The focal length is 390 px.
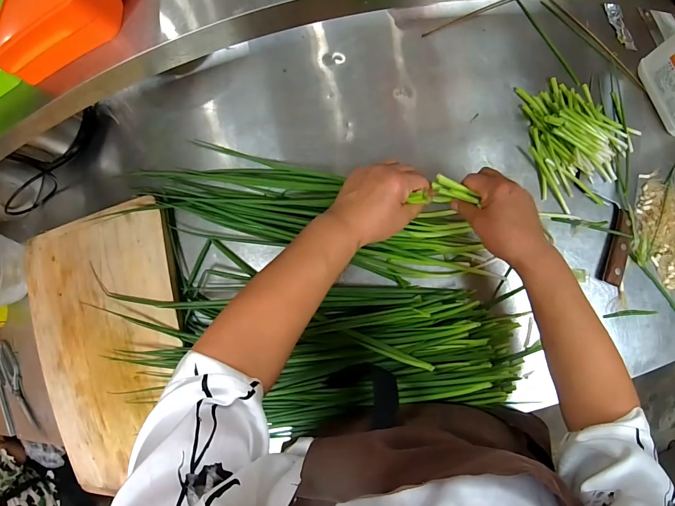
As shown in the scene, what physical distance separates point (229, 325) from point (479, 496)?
0.788 feet

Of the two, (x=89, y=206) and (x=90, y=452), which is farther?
(x=89, y=206)

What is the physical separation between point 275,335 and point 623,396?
0.333 meters

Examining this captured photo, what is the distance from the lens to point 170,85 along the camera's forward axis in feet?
1.869

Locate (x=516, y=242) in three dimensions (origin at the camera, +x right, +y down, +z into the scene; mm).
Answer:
(172, -11, 349)

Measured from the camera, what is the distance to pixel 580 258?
1.591 feet

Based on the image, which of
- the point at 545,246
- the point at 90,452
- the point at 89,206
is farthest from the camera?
the point at 89,206

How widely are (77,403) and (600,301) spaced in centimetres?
86.9

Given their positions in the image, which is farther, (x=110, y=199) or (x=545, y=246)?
(x=110, y=199)

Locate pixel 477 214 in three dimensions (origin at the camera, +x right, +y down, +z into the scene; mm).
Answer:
(147, -41, 393)

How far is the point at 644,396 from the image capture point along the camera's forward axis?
120.2 centimetres

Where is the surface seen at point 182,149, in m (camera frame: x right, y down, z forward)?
(-0.245, -0.166, 0.571)

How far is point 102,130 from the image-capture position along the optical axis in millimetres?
620

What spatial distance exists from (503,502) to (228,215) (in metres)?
0.465

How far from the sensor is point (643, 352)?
470 mm

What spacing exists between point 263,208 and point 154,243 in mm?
172

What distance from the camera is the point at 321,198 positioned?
1.736 feet

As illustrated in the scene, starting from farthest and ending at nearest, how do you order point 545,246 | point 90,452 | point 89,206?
point 89,206
point 90,452
point 545,246

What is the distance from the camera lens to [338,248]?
379 mm

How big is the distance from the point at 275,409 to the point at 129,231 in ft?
1.112

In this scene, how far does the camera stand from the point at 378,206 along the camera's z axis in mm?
389

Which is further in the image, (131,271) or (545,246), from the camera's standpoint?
(131,271)

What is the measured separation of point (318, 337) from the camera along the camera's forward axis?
49.1 cm
